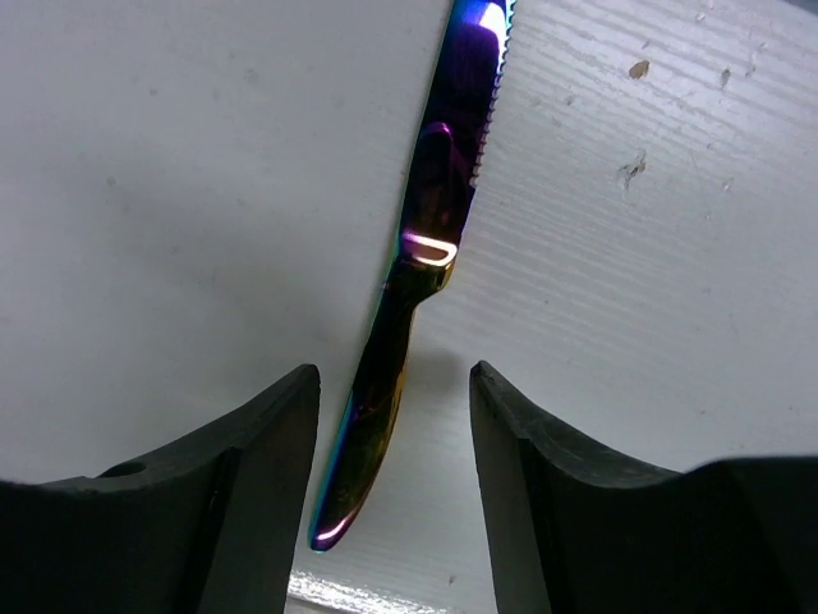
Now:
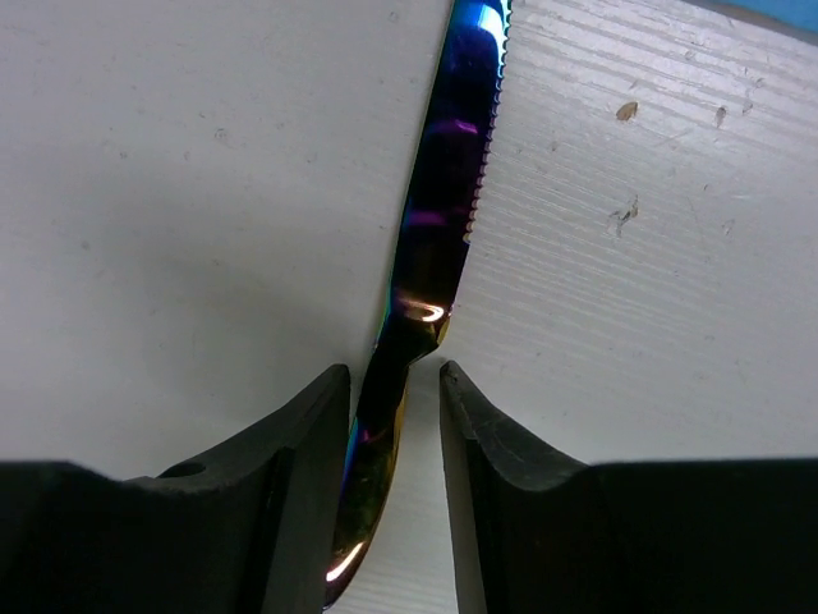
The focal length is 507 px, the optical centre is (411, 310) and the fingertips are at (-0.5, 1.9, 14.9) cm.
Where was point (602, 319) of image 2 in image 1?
[608, 270]
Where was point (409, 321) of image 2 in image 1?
[418, 264]
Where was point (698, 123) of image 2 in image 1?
[704, 84]
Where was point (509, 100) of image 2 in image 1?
[529, 54]
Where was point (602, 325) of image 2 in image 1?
[607, 275]
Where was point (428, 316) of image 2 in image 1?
[439, 260]
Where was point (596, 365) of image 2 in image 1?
[600, 314]
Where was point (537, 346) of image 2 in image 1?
[545, 293]
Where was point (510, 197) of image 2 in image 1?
[526, 148]
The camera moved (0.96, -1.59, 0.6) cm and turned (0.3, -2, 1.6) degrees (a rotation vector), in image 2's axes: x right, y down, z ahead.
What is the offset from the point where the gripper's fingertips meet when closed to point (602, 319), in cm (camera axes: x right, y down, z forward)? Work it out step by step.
Match in image 1: (608, 270)
Lens distortion: small
With the camera's turn undone = (608, 270) rotated by (-0.3, 2, -1.6) degrees = (627, 266)
Disparity in y = 266 - 319 = -53 px
Pixels from centre = 266 - 310 = -44 px
Depth = (focal length * move down - pixels from centre * move ahead) / disparity = (507 * (-1.59) - (-44) * 0.6) / (-53) = (-806.13 - (-26.4)) / (-53) = -779.73 / (-53) = 14.7 cm
Right of the camera = (x - centre x) * depth / focal length = (602 - 411) * 14.7 / 507 = 5.5 cm
Down from the camera = (y - centre y) * depth / focal length = (319 - 310) * 14.7 / 507 = 0.3 cm
From the fingertips = (right, down, depth) - fingertips = (5.5, 0.3, 14.7) - (-0.5, 1.9, 14.9) = (6.0, -1.6, -0.2) cm
Between the fingers? no
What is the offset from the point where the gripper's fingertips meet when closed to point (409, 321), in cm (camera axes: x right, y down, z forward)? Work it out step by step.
Match in image 1: (418, 264)
Lens distortion: small
With the camera's turn undone = (418, 264) rotated by (-0.3, 2, -1.6) degrees = (434, 266)
Disparity in y = 266 - 321 = -55 px
Pixels from centre = 266 - 310 = -44 px
Depth = (focal length * move down - pixels from centre * move ahead) / disparity = (507 * (-1.59) - (-44) * 0.6) / (-55) = (-806.13 - (-26.4)) / (-55) = -779.73 / (-55) = 14.2 cm
Right of the camera = (x - centre x) * depth / focal length = (409 - 411) * 14.2 / 507 = -0.1 cm
Down from the camera = (y - centre y) * depth / focal length = (321 - 310) * 14.2 / 507 = 0.3 cm
From the fingertips = (right, down, depth) - fingertips = (-0.1, 0.3, 14.2) - (-0.5, 1.9, 14.9) = (0.4, -1.6, -0.7) cm
Between the fingers? maybe
